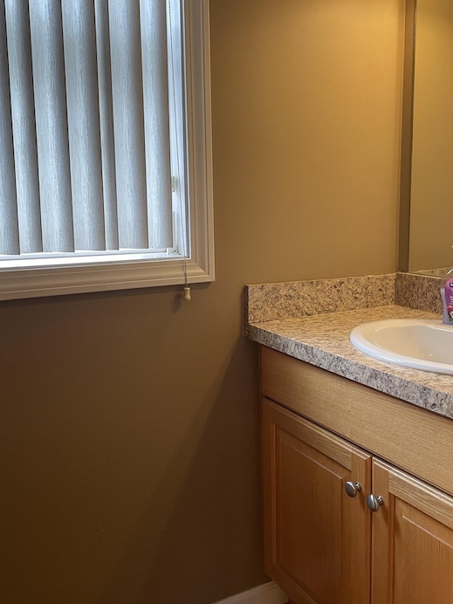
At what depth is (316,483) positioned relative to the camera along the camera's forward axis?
4.69 feet

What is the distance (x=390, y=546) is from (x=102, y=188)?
104 centimetres

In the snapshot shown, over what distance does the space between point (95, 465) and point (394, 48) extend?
150cm

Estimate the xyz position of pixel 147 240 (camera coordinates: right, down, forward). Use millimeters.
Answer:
(-205, -161, 1458)

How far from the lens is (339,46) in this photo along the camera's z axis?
5.29ft

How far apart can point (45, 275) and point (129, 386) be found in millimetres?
365

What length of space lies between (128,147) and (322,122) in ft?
1.93

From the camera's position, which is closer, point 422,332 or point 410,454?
point 410,454

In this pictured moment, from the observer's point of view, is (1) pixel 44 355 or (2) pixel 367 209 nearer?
(1) pixel 44 355

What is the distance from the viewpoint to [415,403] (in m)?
1.09

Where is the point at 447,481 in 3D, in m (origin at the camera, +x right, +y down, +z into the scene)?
(0.41, 0.33, 1.05)

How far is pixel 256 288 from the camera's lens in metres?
1.59

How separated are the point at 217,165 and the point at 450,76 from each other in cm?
77

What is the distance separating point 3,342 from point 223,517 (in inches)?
32.4

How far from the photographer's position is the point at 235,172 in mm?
1521

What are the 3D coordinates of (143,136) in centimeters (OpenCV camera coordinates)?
(-21, -42, 141)

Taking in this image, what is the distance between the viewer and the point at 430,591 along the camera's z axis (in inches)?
44.1

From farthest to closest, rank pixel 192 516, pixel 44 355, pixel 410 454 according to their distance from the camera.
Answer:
pixel 192 516 > pixel 44 355 > pixel 410 454

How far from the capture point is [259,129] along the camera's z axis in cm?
154

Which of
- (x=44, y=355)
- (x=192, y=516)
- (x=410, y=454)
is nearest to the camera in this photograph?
(x=410, y=454)

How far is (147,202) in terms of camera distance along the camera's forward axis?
144 cm

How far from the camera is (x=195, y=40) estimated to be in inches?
55.6
